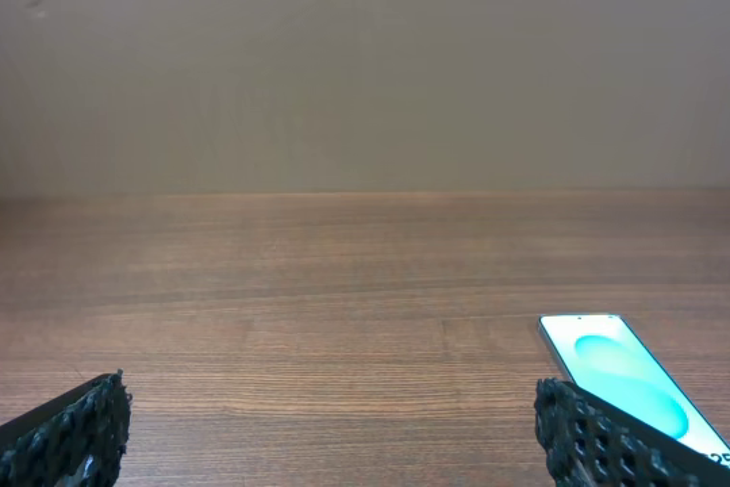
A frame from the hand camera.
The phone: nearer than 0.7 m to the end effector's fingertips? -> Yes.
